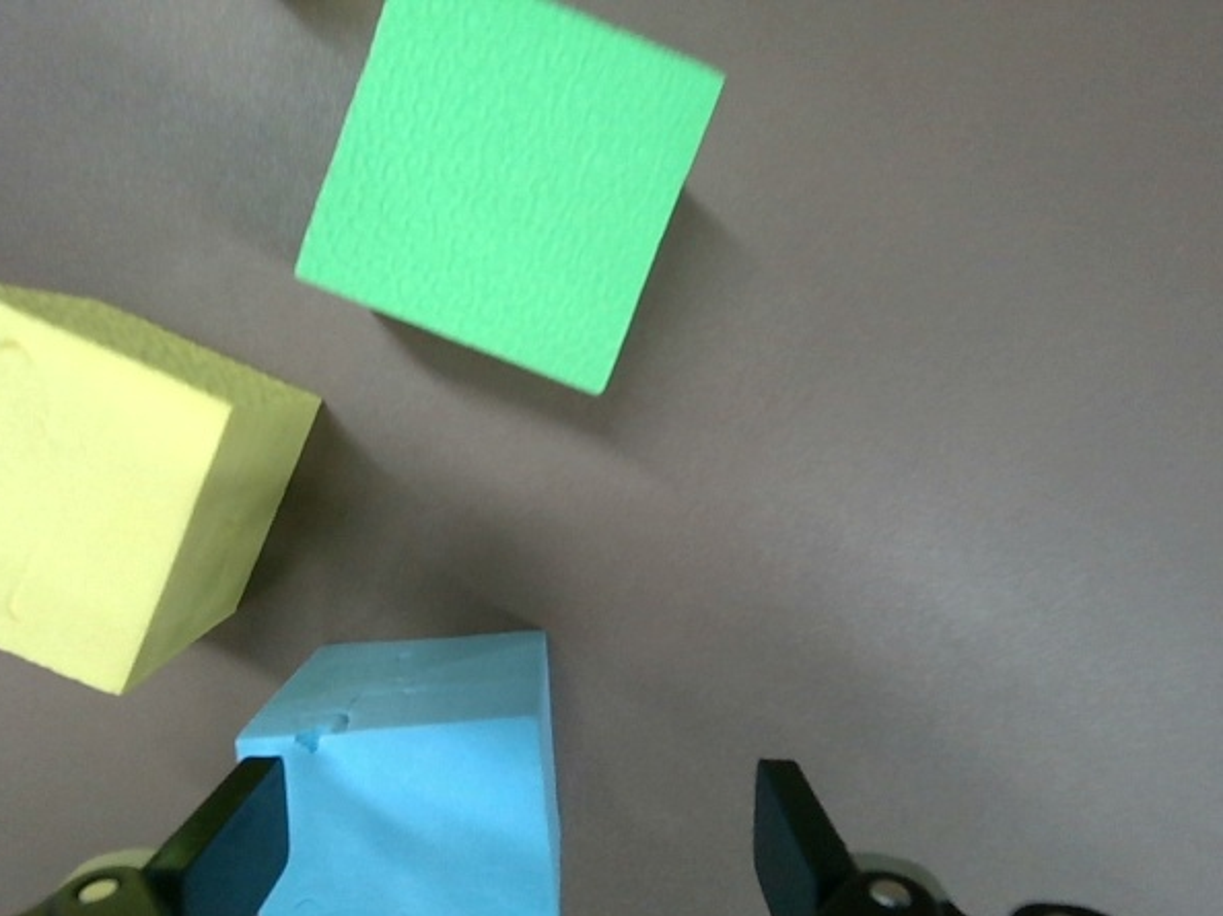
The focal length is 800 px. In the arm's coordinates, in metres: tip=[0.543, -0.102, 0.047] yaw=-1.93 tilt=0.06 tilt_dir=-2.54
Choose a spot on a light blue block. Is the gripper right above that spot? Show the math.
Light blue block: at (421, 884)
Where the gripper would land: (520, 804)
Error right in the picture ≈ -0.021 m
Error up in the picture ≈ -0.013 m
Picture right, in the arm's axes = (cos(yaw), sin(yaw)) = (cos(-1.93), sin(-1.93)) = (-0.352, -0.936)
Picture up, in the arm's axes = (-sin(yaw), cos(yaw)) = (0.936, -0.352)
Move = error right × picture right + error up × picture up = -0.021 × (-0.352, -0.936) + (-0.013) × (0.936, -0.352) = (-0.005, 0.024) m
New position = tip + move = (0.543, -0.102) + (-0.005, 0.024) = (0.538, -0.078) m
Distance to move = √((-0.005)² + 0.024²) = 0.025 m
Lined up (within 0.02 m)? 0.025 ≥ 0.02, so no
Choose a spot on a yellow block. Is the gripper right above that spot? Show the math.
Yellow block: at (99, 464)
Where the gripper would land: (520, 804)
Error right in the picture ≈ -0.077 m
Error up in the picture ≈ 0.071 m
Picture right, in the arm's axes = (cos(yaw), sin(yaw)) = (cos(-1.93), sin(-1.93)) = (-0.352, -0.936)
Picture up, in the arm's axes = (-sin(yaw), cos(yaw)) = (0.936, -0.352)
Move = error right × picture right + error up × picture up = -0.077 × (-0.352, -0.936) + 0.071 × (0.936, -0.352) = (0.094, 0.047) m
New position = tip + move = (0.543, -0.102) + (0.094, 0.047) = (0.637, -0.055) m
Distance to move = √(0.094² + 0.047²) = 0.105 m
Lined up (within 0.02 m)? 0.105 ≥ 0.02, so no
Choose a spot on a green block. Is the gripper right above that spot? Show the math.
Green block: at (519, 138)
Where the gripper would land: (520, 804)
Error right in the picture ≈ 0.003 m
Error up in the picture ≈ 0.128 m
Picture right, in the arm's axes = (cos(yaw), sin(yaw)) = (cos(-1.93), sin(-1.93)) = (-0.352, -0.936)
Picture up, in the arm's axes = (-sin(yaw), cos(yaw)) = (0.936, -0.352)
Move = error right × picture right + error up × picture up = 0.003 × (-0.352, -0.936) + 0.128 × (0.936, -0.352) = (0.119, -0.048) m
New position = tip + move = (0.543, -0.102) + (0.119, -0.048) = (0.662, -0.150) m
Distance to move = √(0.119² + (-0.048)²) = 0.128 m
Lined up (within 0.02 m)? 0.128 ≥ 0.02, so no
